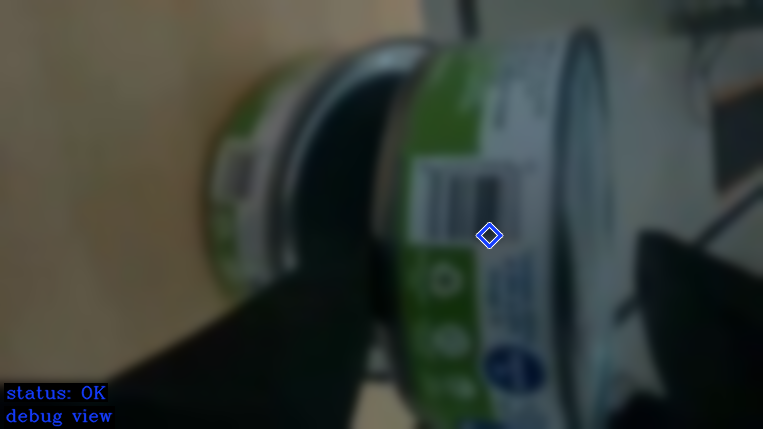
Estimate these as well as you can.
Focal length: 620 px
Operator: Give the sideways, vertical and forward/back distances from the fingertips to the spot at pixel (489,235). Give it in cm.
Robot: Left by 0.4 cm, up by 0.9 cm, back by 0.9 cm.
